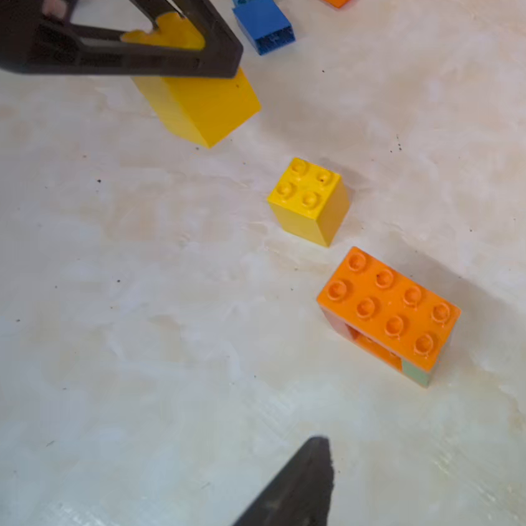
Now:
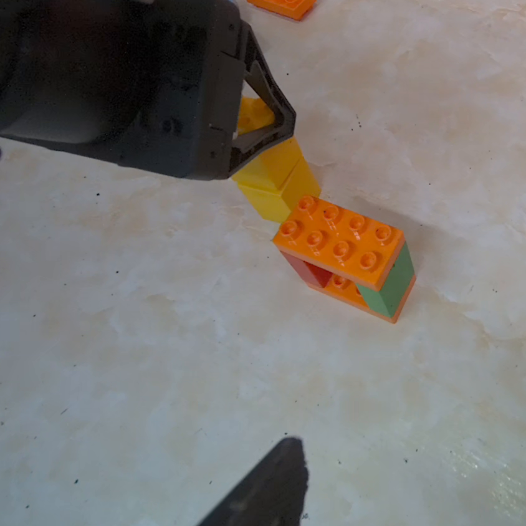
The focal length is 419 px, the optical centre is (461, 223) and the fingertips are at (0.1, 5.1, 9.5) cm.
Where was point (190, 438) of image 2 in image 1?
[195, 493]
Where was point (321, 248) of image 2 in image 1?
[371, 318]
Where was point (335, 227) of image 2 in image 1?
[388, 296]
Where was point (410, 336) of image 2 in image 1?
[441, 404]
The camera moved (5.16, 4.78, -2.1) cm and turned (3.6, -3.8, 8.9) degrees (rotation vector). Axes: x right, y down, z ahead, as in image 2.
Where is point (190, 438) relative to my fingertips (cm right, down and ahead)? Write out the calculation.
Match in image 1: (195, 493)
Lens distortion: small
Without the rotation = (195, 493) rotated by (-3.6, 3.8, -8.9) degrees = (268, 558)
Shift in y = 558 - 438 = 120 px
Pixels from centre = 558 - 223 = 335 px
Depth = (focal length * move down - pixels from centre * move ahead) / shift = (419 * 4.78 - 335 * (-2.1)) / 120 = (2002.82 - (-703.5)) / 120 = 2706.32 / 120 = 22.6 cm
Right of the camera ≈ -14.7 cm
Down from the camera ≈ 10.8 cm
Offset = (right, down, depth) - fingertips = (-14.7, 10.8, 22.6) - (0.1, 5.1, 9.5) = (-14.8, 5.7, 13.1) cm
If I closed now, would that point be between the fingertips? no
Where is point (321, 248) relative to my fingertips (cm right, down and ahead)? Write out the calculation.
Match in image 1: (371, 318)
Lens distortion: small
Without the rotation = (371, 318) rotated by (-3.6, 3.8, -8.9) degrees = (416, 356)
Shift in y = 356 - 248 = 108 px
Pixels from centre = 356 - 223 = 133 px
Depth = (focal length * move down - pixels from centre * move ahead) / shift = (419 * 4.78 - 133 * (-2.1)) / 108 = (2002.82 - (-279.3)) / 108 = 2282.12 / 108 = 21.1 cm
Right of the camera ≈ -7.1 cm
Down from the camera ≈ 1.1 cm
Offset = (right, down, depth) - fingertips = (-7.1, 1.1, 21.1) - (0.1, 5.1, 9.5) = (-7.2, -4.0, 11.6) cm
If I closed now, would that point be between the fingertips? no
